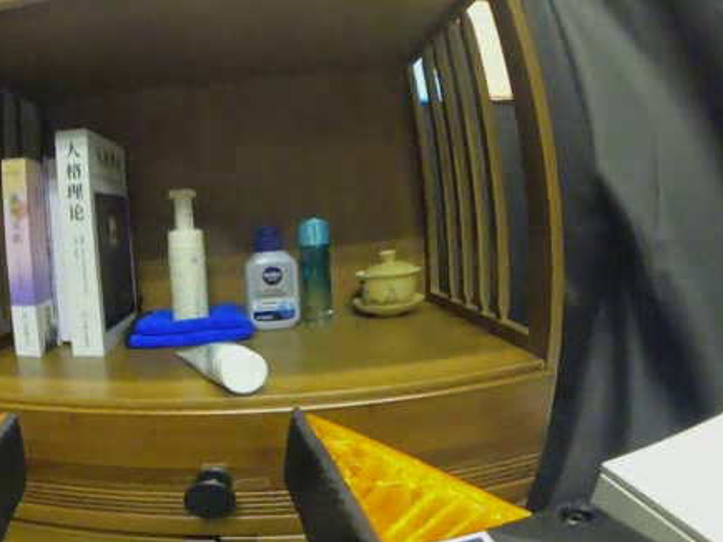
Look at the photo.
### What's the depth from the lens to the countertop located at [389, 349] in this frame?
52.7 centimetres

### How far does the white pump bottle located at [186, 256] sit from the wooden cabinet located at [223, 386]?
25.6 centimetres

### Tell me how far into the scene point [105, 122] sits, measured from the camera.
67.4 centimetres

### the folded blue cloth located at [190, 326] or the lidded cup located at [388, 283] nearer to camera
the folded blue cloth

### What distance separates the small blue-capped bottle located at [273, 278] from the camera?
61.9 centimetres

